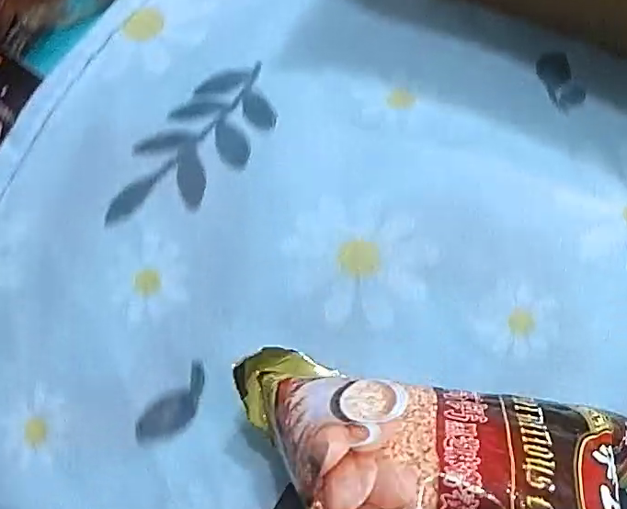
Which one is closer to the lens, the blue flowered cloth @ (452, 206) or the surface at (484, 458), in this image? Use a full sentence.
Of the blue flowered cloth @ (452, 206) and the surface at (484, 458), the shallower in depth is the surface at (484, 458).

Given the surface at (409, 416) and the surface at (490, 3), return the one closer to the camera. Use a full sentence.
Checking the surface at (409, 416) against the surface at (490, 3), the one with less depth is the surface at (409, 416).

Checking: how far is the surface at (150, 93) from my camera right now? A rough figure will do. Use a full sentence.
By my estimate, the surface at (150, 93) is 19 cm from the camera.

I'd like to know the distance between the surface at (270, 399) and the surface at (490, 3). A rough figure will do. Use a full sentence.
The real-world distance between the surface at (270, 399) and the surface at (490, 3) is approximately 16 cm.

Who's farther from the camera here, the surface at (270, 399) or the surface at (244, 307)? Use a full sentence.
Between the surface at (270, 399) and the surface at (244, 307), the one lying at greater depth is the surface at (244, 307).

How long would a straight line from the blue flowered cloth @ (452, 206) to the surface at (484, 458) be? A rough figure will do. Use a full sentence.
The estimated distance from the surface at (484, 458) to the blue flowered cloth @ (452, 206) is 9 cm.

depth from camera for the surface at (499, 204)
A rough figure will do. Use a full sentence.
The z-distance from the camera to the surface at (499, 204) is 16 cm.

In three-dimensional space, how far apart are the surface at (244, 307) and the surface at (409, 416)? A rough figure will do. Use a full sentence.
The Euclidean distance from the surface at (244, 307) to the surface at (409, 416) measures 8 cm.

